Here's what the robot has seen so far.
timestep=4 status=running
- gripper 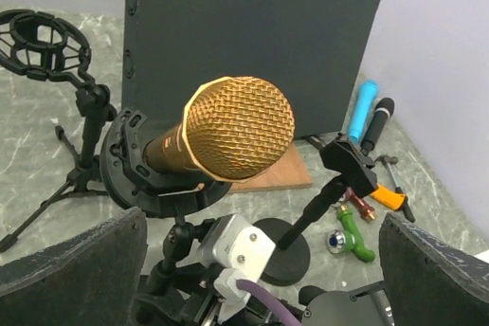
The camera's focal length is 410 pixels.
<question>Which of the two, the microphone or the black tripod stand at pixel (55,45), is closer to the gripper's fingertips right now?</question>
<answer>The microphone.</answer>
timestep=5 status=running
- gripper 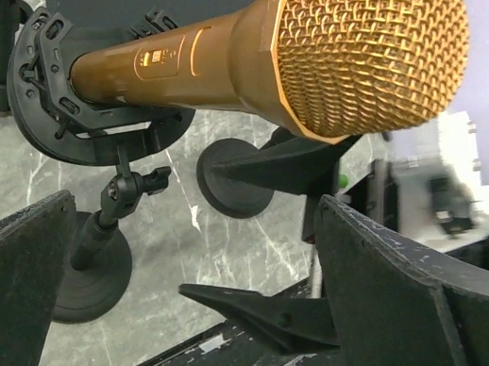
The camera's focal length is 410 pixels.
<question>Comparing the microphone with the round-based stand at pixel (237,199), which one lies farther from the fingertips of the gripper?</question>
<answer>The round-based stand.</answer>
